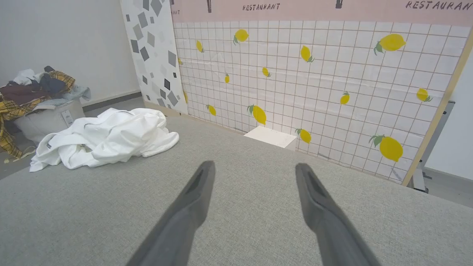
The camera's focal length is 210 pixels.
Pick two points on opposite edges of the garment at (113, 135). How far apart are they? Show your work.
Physical size ≈ 26.6 cm
Edges: (36, 149), (166, 126)
Apparent size = √((166 - 36)² + (149 - 126)²) = 132 px
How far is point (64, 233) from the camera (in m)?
0.271
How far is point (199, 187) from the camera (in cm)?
9.7
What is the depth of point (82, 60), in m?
1.557
